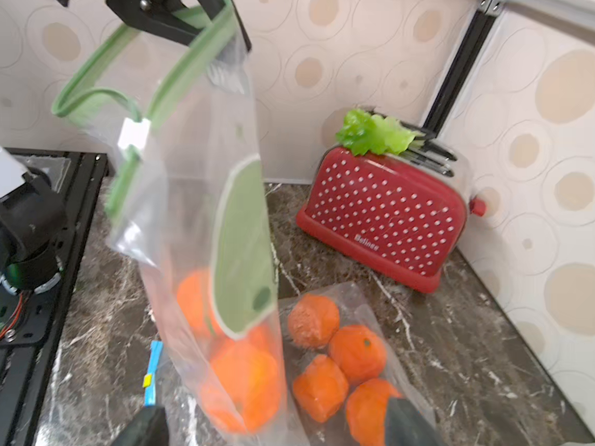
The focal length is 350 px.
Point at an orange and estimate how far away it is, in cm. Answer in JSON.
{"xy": [320, 388], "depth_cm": 40.8}
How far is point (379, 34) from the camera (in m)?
0.687
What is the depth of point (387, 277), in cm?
63.5
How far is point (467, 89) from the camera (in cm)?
75.2
